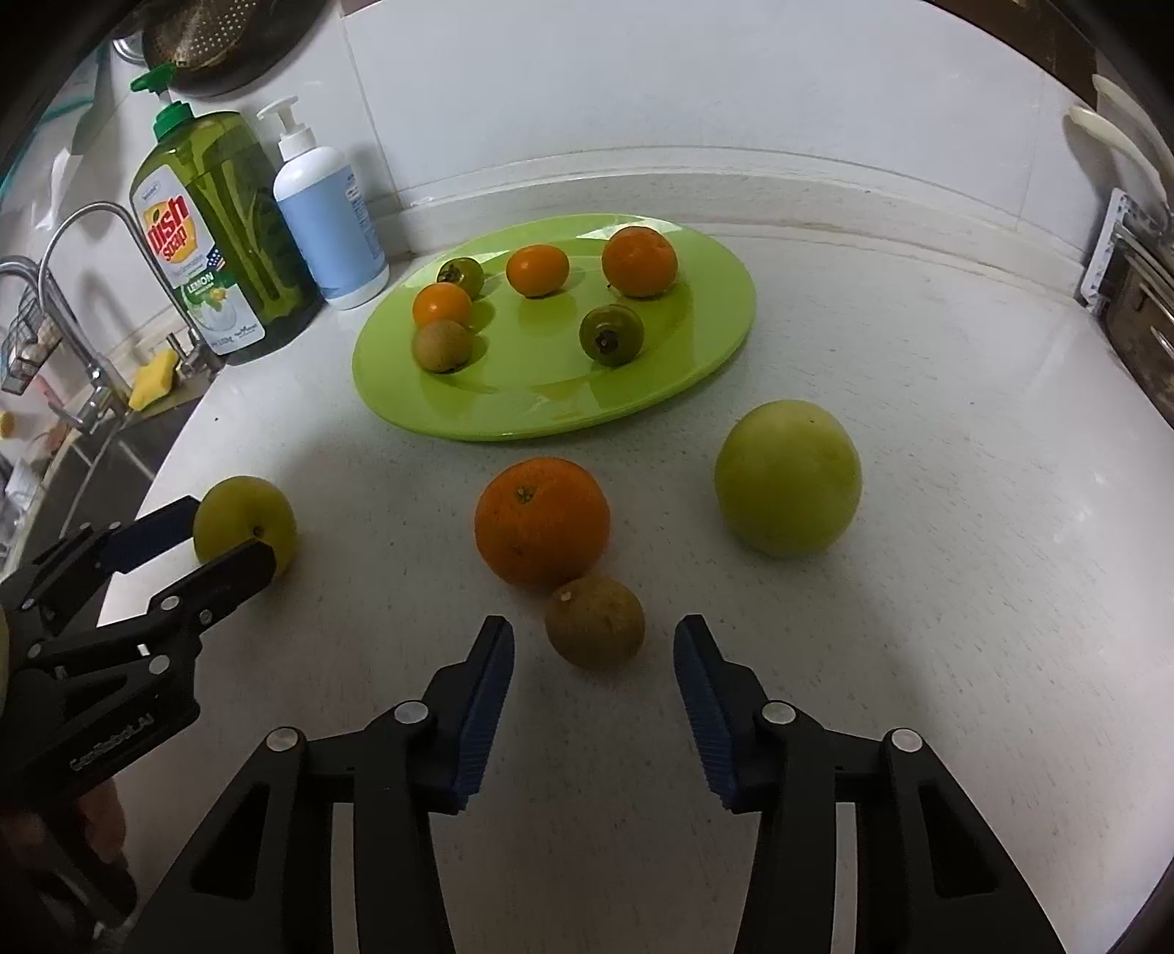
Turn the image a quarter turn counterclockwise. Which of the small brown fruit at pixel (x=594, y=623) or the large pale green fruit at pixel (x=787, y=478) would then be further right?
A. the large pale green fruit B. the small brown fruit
B
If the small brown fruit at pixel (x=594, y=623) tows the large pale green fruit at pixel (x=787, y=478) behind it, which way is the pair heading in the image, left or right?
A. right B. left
B
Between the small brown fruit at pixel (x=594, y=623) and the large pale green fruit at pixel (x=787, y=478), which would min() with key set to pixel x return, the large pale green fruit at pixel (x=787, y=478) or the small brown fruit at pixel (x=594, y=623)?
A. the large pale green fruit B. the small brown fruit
B
